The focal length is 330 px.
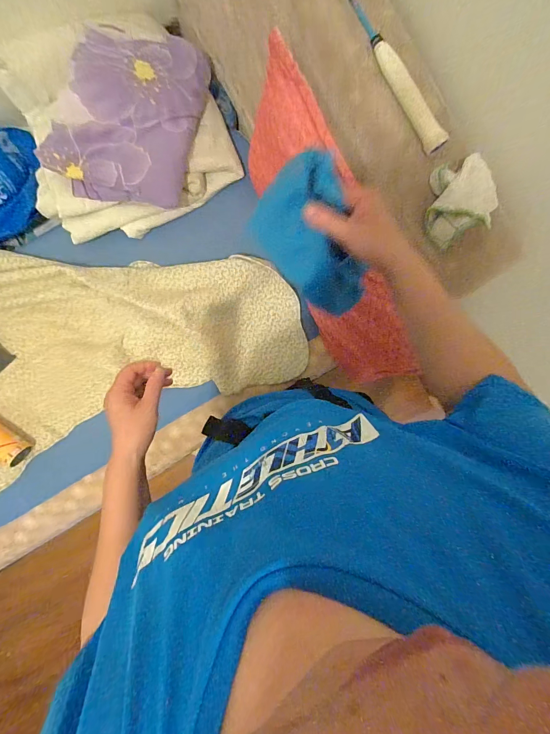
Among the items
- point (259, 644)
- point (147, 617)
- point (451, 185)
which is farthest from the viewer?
point (451, 185)

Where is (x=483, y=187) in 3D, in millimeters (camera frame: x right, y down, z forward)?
(315, -271, 492)

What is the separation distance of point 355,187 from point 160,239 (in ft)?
1.82

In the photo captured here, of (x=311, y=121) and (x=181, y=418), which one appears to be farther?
(x=181, y=418)

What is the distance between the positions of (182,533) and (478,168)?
24.24 inches

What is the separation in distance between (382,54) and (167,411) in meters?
0.87

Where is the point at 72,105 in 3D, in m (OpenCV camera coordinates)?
(-0.434, -0.561, 0.699)

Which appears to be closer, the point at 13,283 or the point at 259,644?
the point at 259,644

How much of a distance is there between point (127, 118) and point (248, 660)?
958 millimetres

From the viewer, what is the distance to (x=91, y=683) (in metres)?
0.21

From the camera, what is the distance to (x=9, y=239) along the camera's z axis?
36.67 inches

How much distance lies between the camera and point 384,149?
55.1 cm

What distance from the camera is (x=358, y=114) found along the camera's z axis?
54.7 centimetres

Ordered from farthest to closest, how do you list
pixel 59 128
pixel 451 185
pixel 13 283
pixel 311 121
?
pixel 13 283, pixel 59 128, pixel 311 121, pixel 451 185

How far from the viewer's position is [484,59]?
18.41 inches

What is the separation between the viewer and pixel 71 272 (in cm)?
84.3

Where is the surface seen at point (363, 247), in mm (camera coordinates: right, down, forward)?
(171, -232, 632)

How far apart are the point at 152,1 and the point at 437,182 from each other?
0.88m

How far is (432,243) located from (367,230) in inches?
5.12

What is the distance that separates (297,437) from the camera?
29.2 centimetres

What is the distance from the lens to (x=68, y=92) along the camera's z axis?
0.69 m

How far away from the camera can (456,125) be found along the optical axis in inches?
21.10

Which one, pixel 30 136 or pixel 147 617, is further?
pixel 30 136
